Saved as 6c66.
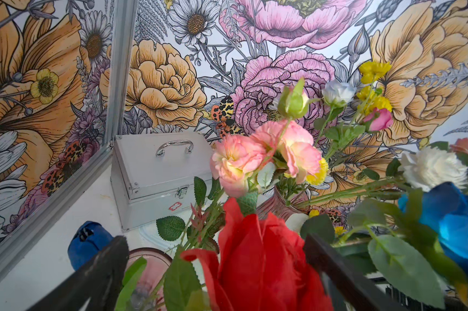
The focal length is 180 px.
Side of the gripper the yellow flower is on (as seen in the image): left
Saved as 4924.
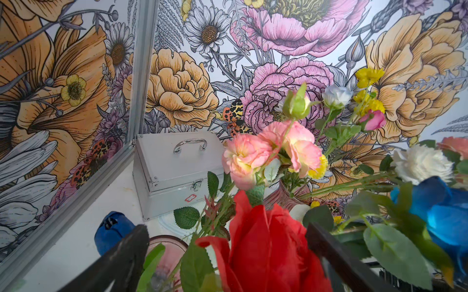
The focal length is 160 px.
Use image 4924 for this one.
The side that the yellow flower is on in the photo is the left.
